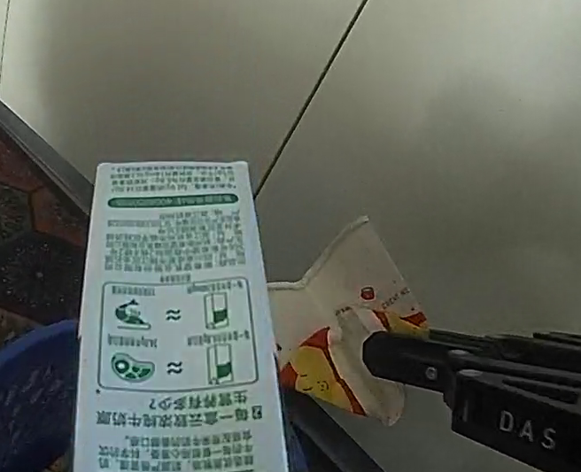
distance from camera to the spot at pixel (570, 8): 11.3 inches
the spot at pixel (163, 313) or the spot at pixel (369, 452) in front: the spot at pixel (163, 313)
true distance the spot at pixel (409, 470) to the spot at pixel (247, 82): 16.4 inches
distant one of the spot at pixel (409, 470), the spot at pixel (561, 158): the spot at pixel (409, 470)
viewer distance to the spot at pixel (100, 385): 3.5 inches
3D dist the spot at pixel (561, 158) to the spot at pixel (570, 8): 4.0 inches
the spot at pixel (247, 82) depth value: 17.6 inches
